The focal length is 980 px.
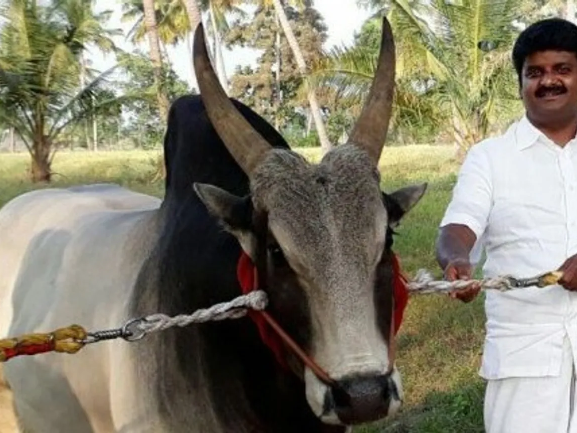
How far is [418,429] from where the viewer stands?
505cm

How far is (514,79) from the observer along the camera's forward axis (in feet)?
49.5

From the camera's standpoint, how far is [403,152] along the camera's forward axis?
28989mm

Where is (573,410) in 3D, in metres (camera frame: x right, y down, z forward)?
(0.87, 0.59, 2.98)

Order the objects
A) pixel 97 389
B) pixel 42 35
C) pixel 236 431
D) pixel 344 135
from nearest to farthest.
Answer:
pixel 236 431, pixel 97 389, pixel 42 35, pixel 344 135

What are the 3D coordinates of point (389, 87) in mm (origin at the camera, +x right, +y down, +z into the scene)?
(309, -394, 2986)

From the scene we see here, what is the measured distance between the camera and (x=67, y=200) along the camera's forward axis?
16.5 feet

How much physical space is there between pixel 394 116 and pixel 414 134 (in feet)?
11.6

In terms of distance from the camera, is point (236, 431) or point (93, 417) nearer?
point (236, 431)

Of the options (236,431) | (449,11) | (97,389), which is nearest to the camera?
(236,431)

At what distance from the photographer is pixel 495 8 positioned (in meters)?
14.1

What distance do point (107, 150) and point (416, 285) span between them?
41.3 m

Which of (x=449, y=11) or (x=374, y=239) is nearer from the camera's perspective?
(x=374, y=239)

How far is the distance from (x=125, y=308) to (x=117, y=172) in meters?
19.9

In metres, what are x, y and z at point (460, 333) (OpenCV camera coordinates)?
(1.21, 0.82, 6.89)

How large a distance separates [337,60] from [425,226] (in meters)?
3.44

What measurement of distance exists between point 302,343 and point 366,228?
337 millimetres

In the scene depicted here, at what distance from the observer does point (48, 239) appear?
4613 millimetres

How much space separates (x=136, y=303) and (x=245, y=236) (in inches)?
33.6

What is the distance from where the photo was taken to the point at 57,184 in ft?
65.2

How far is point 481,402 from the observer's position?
17.1 ft

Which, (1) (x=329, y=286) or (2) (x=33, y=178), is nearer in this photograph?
(1) (x=329, y=286)

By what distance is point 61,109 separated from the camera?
1948cm
